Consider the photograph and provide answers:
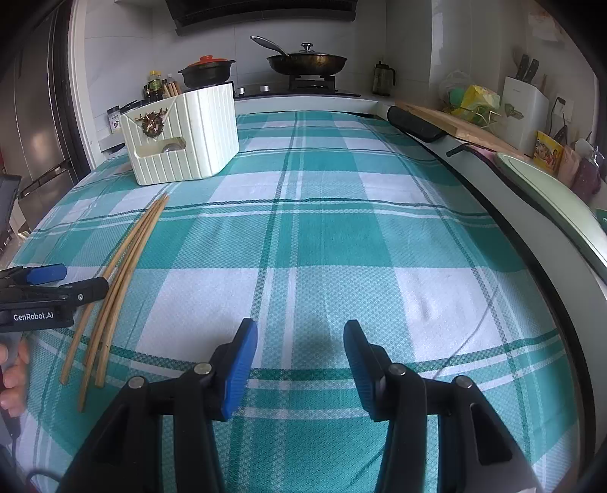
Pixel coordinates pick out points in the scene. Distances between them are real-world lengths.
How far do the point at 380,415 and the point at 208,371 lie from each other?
0.062 m

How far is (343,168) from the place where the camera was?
29.4cm

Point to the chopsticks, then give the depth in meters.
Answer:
(127, 264), 0.170 meters

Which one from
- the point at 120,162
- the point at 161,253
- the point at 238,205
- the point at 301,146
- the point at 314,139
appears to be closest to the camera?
the point at 161,253

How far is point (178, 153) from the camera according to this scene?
25.7 centimetres

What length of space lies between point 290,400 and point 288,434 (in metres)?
0.019

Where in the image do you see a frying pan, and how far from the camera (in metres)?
(307, 62), 0.611 metres

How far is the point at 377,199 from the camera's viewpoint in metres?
0.239

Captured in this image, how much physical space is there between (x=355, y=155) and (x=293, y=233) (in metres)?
0.217

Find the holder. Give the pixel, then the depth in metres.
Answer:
[182, 132], 0.235 metres

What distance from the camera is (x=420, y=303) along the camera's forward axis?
14.3cm

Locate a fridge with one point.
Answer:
(30, 124)

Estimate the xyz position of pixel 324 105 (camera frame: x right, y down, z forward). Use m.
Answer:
(0.077, -0.473, 0.586)

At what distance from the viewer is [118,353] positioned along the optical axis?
115 millimetres

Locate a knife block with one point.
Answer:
(525, 110)

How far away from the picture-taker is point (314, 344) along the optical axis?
0.128m

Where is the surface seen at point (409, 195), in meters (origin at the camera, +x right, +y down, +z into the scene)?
(0.130, -0.079, 0.247)

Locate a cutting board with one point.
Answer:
(447, 117)

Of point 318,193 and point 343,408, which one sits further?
point 318,193

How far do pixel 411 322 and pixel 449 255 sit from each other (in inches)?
3.33

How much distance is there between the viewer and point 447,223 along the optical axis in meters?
0.208

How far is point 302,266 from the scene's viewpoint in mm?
171
